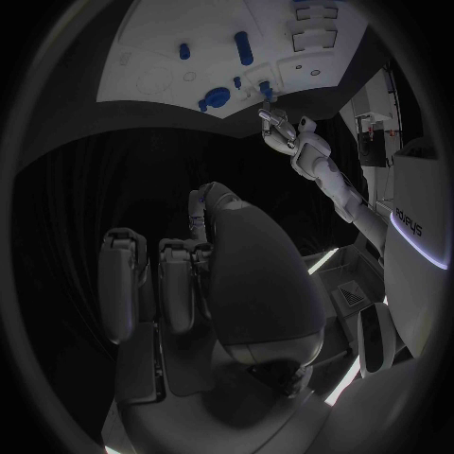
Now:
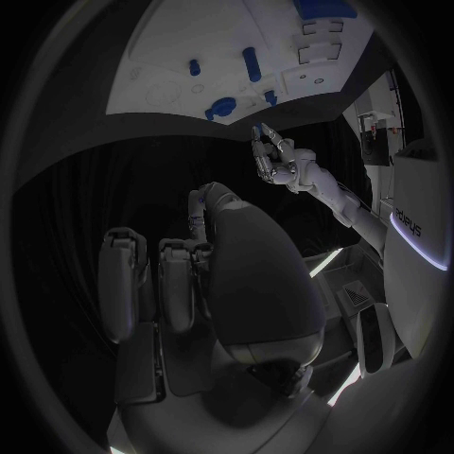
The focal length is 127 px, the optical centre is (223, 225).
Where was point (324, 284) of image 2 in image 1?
[320, 284]
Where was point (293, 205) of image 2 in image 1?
[289, 204]
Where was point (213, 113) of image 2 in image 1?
[206, 105]
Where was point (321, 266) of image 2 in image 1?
[316, 265]
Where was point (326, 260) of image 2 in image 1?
[322, 260]
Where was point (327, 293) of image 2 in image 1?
[323, 293]
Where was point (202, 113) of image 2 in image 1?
[195, 103]
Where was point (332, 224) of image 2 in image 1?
[328, 224]
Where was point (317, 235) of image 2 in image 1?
[313, 235]
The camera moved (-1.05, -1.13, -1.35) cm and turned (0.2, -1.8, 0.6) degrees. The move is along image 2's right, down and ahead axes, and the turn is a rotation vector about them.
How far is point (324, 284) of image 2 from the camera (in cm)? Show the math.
In image 1: (320, 284)
Lens distortion: too large to triangulate
Depth by eye ≈ 218.2 cm
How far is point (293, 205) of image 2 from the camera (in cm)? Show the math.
In image 1: (289, 204)
Lens distortion: too large to triangulate
Depth by eye ≈ 113.8 cm
